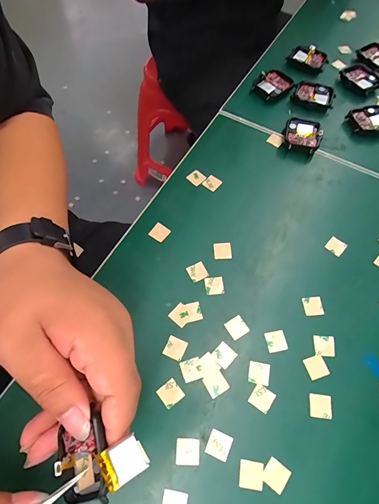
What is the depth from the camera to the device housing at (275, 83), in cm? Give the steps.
Opposite edges: (258, 75), (286, 94)
Actual size parallel to the image plane ≈ 4.0 cm
Apparent size = √((286 − 258)² + (94 − 75)²) = 34 px
Focal length ≈ 320 px
Depth = focal length × actual size ÷ apparent size = 320 × 4.0 ÷ 34 = 37.6 cm
